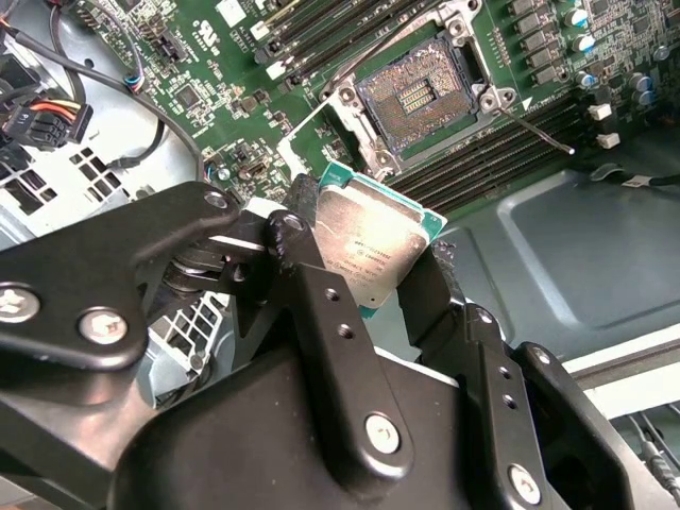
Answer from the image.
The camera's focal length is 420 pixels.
1. Compute the depth of the thin metal rod located at (543, 134) in camera coordinates. Give it in cm.
Maybe 26.2 centimeters.
2. Compute the depth of the spot at pixel (112, 24) in camera coordinates. Give it in cm.
Maybe 23.9 centimeters.
3. Compute the depth of the cpu located at (372, 241) in camera coordinates. Give it in cm.
Maybe 14.4 centimeters.
